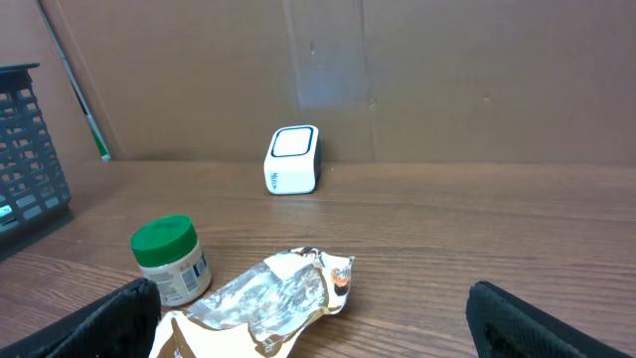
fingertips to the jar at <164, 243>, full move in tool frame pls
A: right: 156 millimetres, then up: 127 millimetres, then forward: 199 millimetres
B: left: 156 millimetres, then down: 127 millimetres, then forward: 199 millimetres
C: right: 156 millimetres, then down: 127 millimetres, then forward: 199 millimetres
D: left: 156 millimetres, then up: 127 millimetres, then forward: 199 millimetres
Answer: B
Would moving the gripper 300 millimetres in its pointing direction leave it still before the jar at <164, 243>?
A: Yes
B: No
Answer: B
